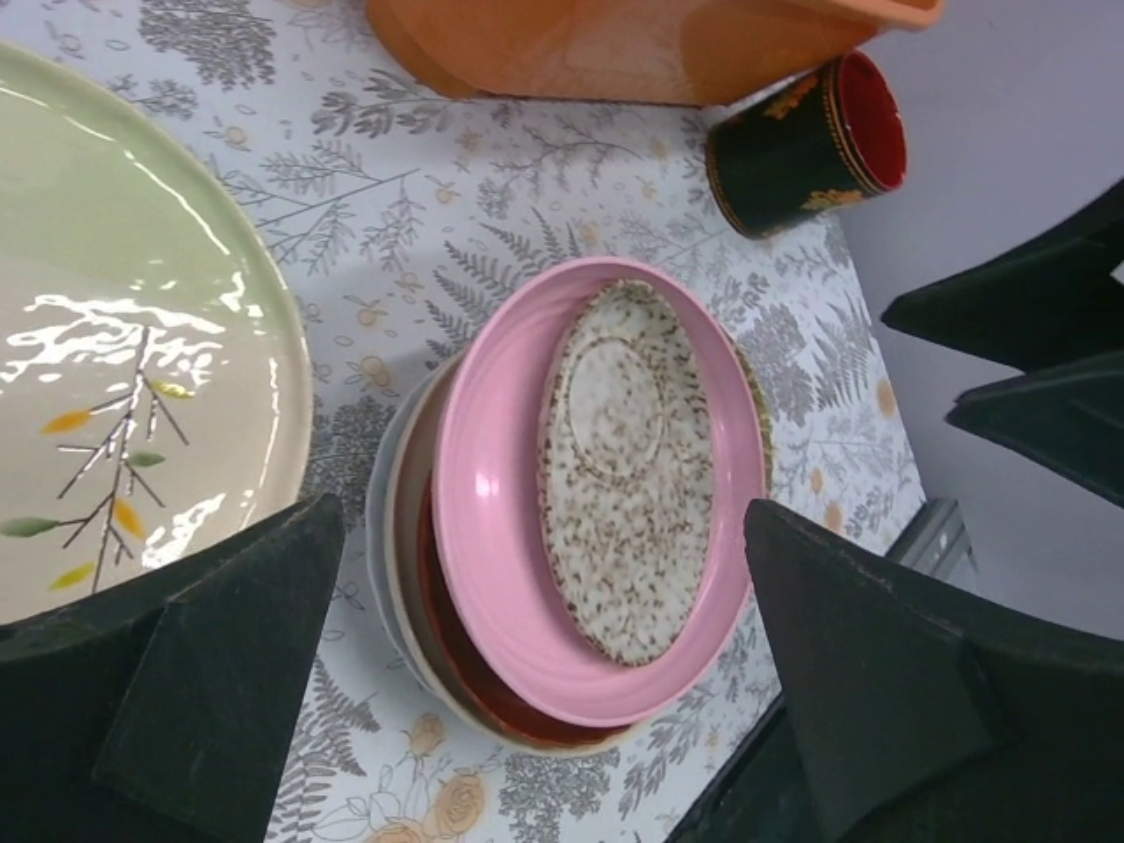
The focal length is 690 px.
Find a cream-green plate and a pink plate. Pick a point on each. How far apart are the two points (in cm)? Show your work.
Cream-green plate: at (158, 385), depth ≈ 23.3 cm
Pink plate: at (485, 487), depth ≈ 26.9 cm
Offset across the image ≈ 11.5 cm
Depth offset = 26.9 - 23.3 = 3.6 cm
Total distance = √(offset across the image² + depth offset²) = √(11.5² + 3.6²) = 12.1 cm
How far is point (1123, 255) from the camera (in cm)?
26.5
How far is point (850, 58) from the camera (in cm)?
48.0
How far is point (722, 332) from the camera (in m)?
0.342
